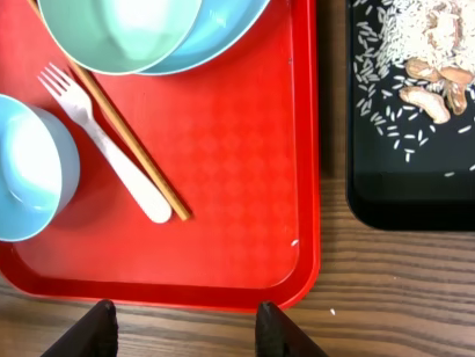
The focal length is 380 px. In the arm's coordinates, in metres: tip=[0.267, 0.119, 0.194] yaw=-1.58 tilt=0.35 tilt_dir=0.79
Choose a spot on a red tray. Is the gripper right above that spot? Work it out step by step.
Red tray: at (224, 117)
Where the gripper would land: (255, 178)
Gap right in the picture ≈ -0.025 m
Gap up in the picture ≈ 0.046 m
Picture right, in the arm's axes = (cos(yaw), sin(yaw)) = (cos(-1.58), sin(-1.58)) = (-0.009, -1.000)
Picture up, in the arm's axes = (-sin(yaw), cos(yaw)) = (1.000, -0.009)
Move = gap right · picture right + gap up · picture up = -0.025 · (-0.009, -1.000) + 0.046 · (1.000, -0.009) = (0.046, 0.025) m
Goal = tip + move = (0.267, 0.119) + (0.046, 0.025) = (0.313, 0.144) m
Distance to move = √(0.046² + 0.025²) = 0.052 m
Lined up (within 0.02 m)? 0.052 ≥ 0.02, so no
